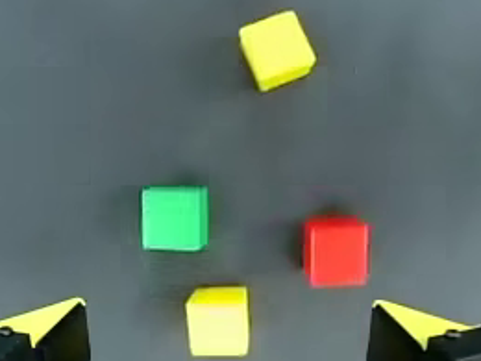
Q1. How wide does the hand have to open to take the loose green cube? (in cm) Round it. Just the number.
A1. 3

